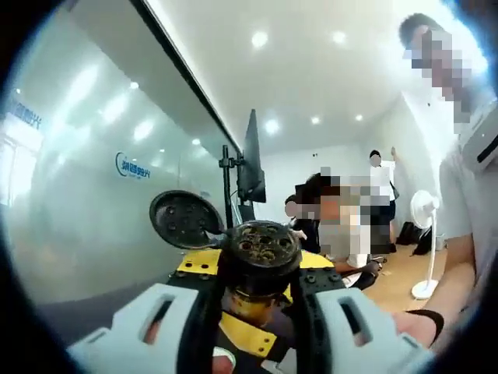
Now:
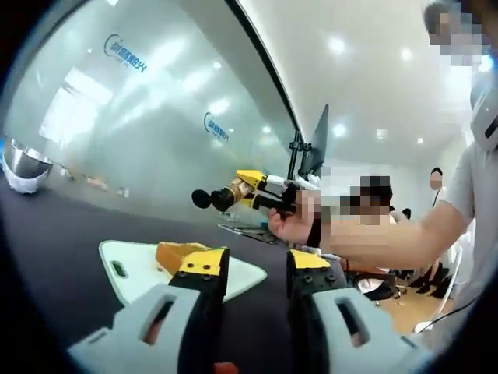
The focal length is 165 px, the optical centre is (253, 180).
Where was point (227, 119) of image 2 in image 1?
[144, 152]
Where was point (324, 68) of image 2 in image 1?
[246, 65]
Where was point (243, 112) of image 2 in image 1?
[161, 137]
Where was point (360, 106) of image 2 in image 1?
[290, 97]
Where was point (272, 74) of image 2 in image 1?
[191, 83]
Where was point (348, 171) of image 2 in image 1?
[288, 163]
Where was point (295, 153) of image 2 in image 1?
[227, 171]
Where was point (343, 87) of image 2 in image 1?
[269, 82]
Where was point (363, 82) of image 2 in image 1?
[291, 72]
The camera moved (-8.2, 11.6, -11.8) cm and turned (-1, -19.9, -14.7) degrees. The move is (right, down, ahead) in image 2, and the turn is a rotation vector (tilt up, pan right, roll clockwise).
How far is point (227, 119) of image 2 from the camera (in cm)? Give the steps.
In image 1: (144, 152)
Lens distortion: too large to triangulate
Depth by eye ≈ 99.4 cm
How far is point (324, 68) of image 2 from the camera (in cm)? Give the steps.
In image 1: (246, 65)
Lens distortion: too large to triangulate
Depth by eye ≈ 130.2 cm
